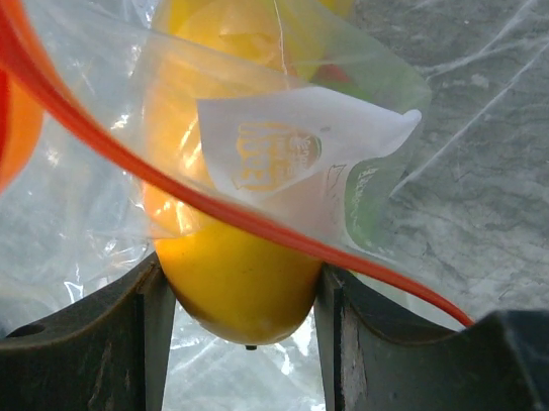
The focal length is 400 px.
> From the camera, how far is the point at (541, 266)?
Around 19.9 centimeters.
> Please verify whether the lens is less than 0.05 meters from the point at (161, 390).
no
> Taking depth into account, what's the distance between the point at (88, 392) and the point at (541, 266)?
Around 21.0 centimeters.
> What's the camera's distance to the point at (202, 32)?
Depth: 12.1 centimeters.
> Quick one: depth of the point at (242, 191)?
Looks like 11.8 centimeters.
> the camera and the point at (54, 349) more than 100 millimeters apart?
no
